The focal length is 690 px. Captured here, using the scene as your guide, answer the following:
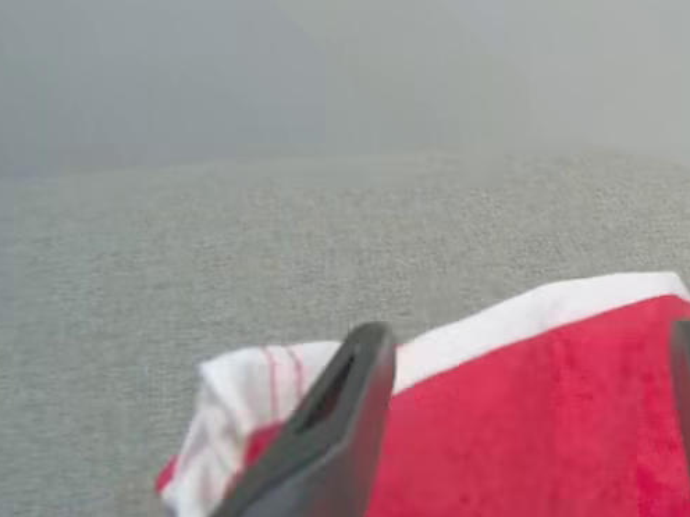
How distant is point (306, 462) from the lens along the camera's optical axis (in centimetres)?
8.3

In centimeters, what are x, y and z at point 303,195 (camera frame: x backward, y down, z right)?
(-33.7, -2.9, -1.8)

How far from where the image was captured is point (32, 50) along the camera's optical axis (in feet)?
2.015

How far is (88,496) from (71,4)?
1.517 feet

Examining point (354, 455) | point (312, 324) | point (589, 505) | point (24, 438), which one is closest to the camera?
point (354, 455)

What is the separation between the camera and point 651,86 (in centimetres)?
69.7

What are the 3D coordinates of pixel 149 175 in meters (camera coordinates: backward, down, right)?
(-0.347, -0.038, -0.088)

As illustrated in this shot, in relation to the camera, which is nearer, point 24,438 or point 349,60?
point 24,438

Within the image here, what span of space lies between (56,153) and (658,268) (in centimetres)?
56.9

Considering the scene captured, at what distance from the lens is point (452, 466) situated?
0.665 feet

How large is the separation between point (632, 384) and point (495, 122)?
1.692 feet

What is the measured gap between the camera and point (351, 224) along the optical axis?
1.054 ft

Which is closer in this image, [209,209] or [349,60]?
[209,209]

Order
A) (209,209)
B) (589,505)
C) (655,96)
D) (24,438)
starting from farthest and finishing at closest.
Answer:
(655,96)
(209,209)
(24,438)
(589,505)

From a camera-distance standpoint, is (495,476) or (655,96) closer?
(495,476)

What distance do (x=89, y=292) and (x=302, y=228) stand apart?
8.7 centimetres

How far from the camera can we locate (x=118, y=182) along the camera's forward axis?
13.57 inches

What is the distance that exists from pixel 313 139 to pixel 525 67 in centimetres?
21.9

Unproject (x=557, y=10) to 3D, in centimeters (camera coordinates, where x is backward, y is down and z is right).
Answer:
(-62.0, -23.2, 19.4)

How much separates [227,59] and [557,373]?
488mm

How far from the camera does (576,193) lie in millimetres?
342

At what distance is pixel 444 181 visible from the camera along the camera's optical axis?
0.346 metres

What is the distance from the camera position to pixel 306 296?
0.948 feet
